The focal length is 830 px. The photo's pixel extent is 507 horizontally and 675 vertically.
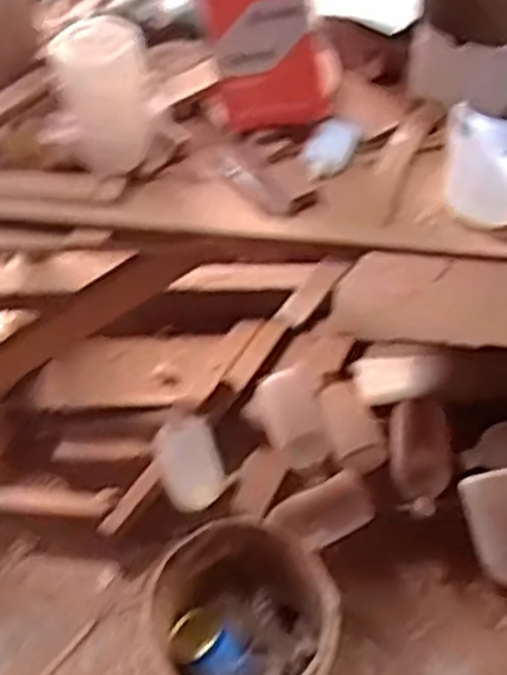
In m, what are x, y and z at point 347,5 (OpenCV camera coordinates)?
(0.117, -0.413, 1.030)

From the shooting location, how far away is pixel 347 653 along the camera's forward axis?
128.5cm

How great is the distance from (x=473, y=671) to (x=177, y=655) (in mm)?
449

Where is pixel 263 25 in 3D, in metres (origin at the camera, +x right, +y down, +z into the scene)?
(0.011, -0.341, 0.906)

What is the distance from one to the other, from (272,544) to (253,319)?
64.7cm

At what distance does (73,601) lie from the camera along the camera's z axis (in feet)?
4.602

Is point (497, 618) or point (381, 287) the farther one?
point (381, 287)

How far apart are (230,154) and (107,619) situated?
0.790 meters

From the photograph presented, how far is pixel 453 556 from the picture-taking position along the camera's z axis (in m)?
1.351

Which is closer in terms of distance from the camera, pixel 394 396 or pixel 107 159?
pixel 107 159

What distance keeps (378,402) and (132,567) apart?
55.6 centimetres

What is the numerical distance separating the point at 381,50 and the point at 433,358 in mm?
689

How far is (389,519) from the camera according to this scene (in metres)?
1.381

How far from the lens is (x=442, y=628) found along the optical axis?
1299 millimetres

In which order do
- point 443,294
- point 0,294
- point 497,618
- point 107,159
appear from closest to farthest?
point 107,159
point 497,618
point 443,294
point 0,294

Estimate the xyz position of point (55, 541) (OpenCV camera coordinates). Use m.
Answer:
(-0.337, 0.348, 1.436)

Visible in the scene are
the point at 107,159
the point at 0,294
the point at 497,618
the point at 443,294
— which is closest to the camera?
the point at 107,159

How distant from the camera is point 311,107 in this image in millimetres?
967

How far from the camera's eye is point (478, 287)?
1413 millimetres

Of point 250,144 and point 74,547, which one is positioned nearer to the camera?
point 250,144

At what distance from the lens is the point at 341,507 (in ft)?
4.553

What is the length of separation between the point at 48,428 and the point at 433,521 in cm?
75.9

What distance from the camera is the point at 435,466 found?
1.381 metres
